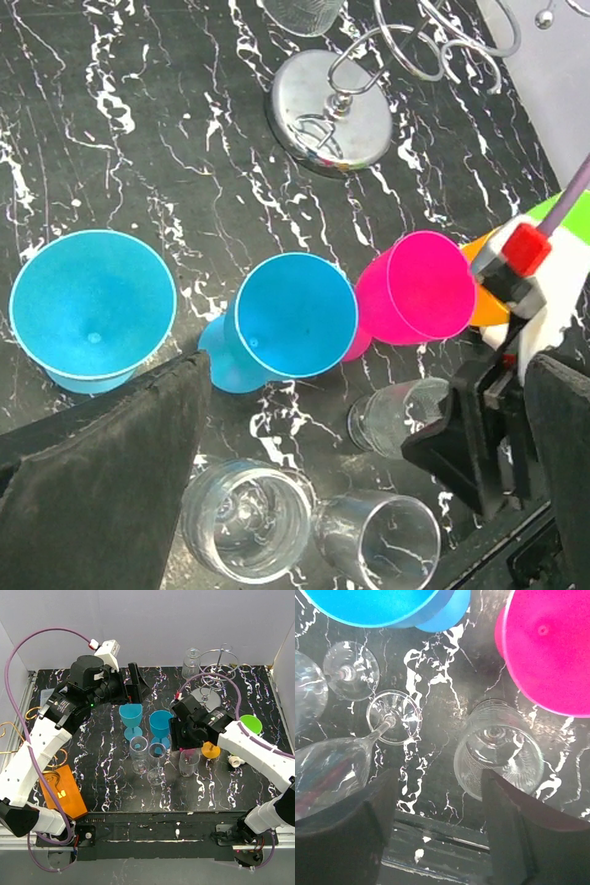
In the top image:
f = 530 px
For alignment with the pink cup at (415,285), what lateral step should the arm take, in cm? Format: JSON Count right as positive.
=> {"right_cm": 3.9}
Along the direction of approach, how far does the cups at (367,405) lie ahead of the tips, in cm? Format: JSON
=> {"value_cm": 15.4}
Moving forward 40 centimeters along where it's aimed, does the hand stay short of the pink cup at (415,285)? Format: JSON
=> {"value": false}
